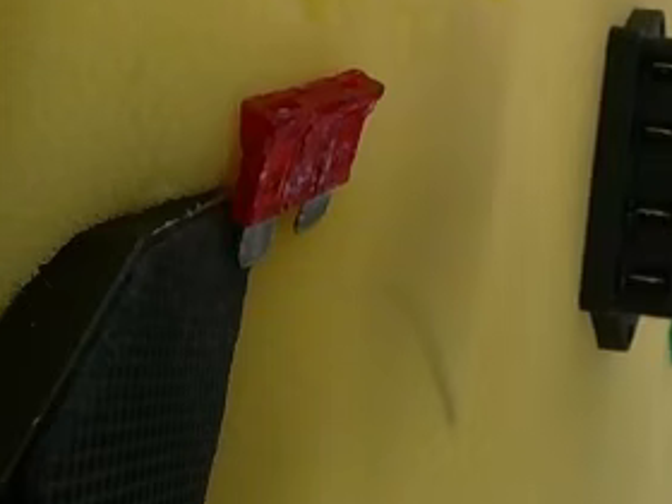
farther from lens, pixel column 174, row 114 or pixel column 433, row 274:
pixel column 433, row 274
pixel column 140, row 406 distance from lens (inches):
2.9
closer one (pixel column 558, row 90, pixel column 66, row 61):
pixel column 66, row 61
